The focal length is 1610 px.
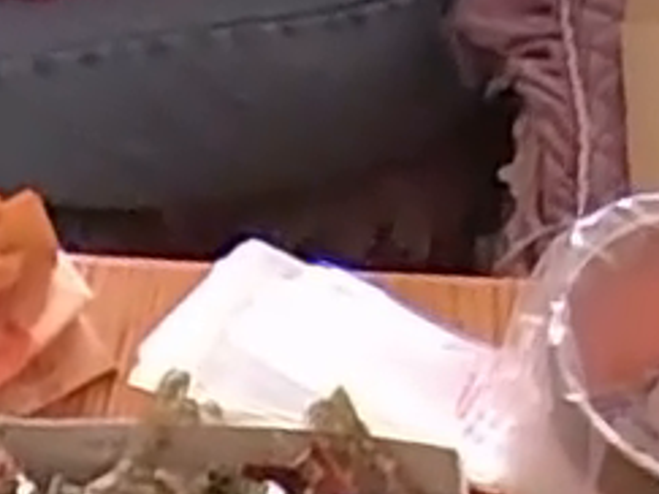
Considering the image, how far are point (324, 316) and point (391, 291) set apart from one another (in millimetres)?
26

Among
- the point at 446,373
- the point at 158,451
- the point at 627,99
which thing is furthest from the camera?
the point at 627,99

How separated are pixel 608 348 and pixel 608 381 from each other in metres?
0.013

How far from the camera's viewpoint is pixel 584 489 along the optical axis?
463mm

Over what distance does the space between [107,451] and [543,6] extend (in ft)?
1.607

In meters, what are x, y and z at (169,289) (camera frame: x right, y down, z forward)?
(-0.058, 0.016, 0.603)

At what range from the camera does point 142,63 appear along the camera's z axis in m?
0.922

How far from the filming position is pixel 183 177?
971mm

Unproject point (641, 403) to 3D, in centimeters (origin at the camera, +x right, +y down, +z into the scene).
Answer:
(10.6, 5.3, 54.1)

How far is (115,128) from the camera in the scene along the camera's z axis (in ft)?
3.071

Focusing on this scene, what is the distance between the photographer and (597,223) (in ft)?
1.633

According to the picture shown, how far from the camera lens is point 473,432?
536mm

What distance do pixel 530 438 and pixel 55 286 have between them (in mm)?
180

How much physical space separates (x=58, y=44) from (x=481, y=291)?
379 mm

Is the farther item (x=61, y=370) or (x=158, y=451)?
(x=61, y=370)

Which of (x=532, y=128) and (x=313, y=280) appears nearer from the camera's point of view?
(x=313, y=280)

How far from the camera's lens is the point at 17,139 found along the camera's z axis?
2.999ft

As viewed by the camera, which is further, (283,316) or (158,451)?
(283,316)

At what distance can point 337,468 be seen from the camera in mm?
485

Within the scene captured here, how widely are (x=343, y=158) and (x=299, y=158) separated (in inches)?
1.20

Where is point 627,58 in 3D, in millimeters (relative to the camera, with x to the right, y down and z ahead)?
(158, -100, 850)

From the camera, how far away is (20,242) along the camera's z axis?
1.880 ft

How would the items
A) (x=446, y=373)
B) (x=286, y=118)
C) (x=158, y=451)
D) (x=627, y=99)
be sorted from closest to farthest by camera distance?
(x=158, y=451) < (x=446, y=373) < (x=627, y=99) < (x=286, y=118)
